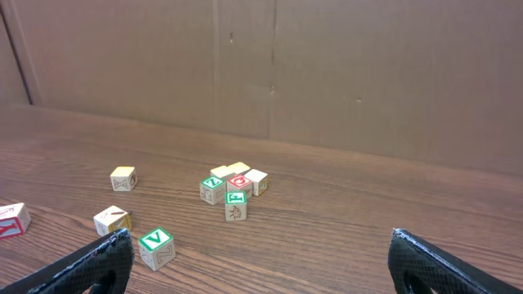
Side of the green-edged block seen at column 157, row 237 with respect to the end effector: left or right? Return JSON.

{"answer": "left"}

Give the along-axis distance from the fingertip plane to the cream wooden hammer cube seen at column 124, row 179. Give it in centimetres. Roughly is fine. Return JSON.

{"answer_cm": 30}

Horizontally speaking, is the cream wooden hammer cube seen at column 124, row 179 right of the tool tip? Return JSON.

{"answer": false}

